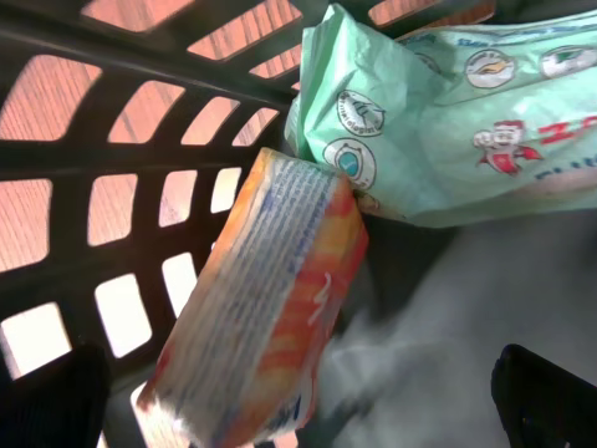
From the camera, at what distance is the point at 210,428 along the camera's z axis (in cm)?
8.7

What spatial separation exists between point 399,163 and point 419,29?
0.111ft

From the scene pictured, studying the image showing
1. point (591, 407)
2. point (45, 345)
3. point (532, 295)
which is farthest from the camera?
point (532, 295)

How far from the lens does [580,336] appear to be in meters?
0.132

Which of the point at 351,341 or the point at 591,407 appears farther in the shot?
the point at 351,341

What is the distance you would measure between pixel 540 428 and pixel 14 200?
11.7cm

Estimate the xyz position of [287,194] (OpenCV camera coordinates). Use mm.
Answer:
(-3, -7, 103)

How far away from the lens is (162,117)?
9.8 cm

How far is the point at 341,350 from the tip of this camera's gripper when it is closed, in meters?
0.080

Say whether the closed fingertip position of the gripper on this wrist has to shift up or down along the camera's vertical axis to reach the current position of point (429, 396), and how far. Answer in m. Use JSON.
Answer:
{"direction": "down", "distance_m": 0.034}

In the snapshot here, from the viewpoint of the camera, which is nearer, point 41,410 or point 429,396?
point 41,410

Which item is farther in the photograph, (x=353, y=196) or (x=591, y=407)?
(x=353, y=196)

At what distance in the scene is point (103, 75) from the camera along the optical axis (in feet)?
0.248

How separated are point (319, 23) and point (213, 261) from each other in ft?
0.197

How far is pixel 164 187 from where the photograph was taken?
0.116m

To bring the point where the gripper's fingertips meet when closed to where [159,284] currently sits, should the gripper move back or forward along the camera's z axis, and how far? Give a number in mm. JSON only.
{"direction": "forward", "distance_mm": 26}

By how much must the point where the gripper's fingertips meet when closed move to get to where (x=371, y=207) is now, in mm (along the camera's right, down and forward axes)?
(20, -38, 11)

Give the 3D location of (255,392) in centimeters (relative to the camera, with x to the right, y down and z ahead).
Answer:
(-1.0, 3.8, 9.2)

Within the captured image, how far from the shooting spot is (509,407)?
0.089 meters

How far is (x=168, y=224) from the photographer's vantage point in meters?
0.122

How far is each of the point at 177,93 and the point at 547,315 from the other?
0.440 feet

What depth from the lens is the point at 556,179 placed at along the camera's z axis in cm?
8.9

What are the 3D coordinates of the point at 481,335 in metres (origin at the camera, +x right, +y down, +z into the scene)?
(0.066, 0.040, 0.146)

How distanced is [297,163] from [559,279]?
0.313ft

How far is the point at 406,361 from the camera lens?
0.525ft

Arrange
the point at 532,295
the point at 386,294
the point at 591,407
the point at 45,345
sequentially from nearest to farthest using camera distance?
the point at 591,407 < the point at 45,345 < the point at 532,295 < the point at 386,294

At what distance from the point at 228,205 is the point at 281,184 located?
0.156 feet
